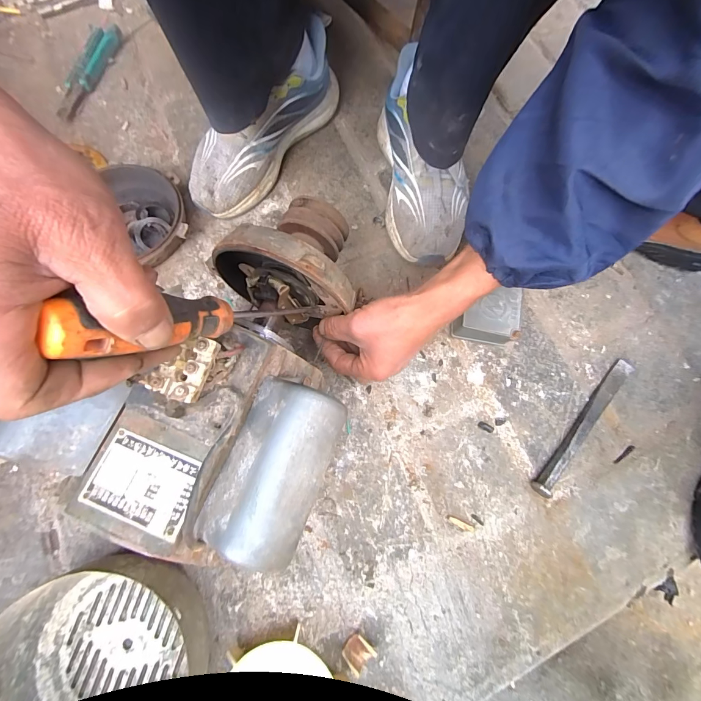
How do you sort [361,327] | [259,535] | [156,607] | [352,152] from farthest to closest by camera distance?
[352,152] → [156,607] → [361,327] → [259,535]

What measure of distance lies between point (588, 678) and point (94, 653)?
0.635 meters

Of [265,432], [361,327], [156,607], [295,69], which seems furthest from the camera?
[295,69]

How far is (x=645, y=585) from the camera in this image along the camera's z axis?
1.251 ft

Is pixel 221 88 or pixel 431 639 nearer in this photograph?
pixel 221 88

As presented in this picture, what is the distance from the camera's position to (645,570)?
1.256 feet

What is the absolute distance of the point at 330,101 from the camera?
1.658 feet

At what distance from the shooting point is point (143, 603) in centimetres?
35.3

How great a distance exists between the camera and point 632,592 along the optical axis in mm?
377

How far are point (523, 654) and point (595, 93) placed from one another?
1.629 feet

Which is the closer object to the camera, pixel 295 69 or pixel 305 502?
pixel 305 502

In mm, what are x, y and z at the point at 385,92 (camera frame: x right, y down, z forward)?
(55, -411, 554)

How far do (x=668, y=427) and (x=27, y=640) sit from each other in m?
0.721

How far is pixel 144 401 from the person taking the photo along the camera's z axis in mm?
241

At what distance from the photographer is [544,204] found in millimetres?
240

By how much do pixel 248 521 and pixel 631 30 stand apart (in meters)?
0.378

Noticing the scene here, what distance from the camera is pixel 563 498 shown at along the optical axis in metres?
0.402

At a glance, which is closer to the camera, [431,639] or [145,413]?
[145,413]

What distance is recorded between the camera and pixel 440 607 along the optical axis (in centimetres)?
36.6

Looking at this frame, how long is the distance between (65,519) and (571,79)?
59.0 centimetres

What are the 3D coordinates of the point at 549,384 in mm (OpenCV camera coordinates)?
(249, 42, 435)

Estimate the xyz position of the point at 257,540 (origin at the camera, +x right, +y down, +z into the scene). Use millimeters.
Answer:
(-54, 111, 203)

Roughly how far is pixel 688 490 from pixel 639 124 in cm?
42.6
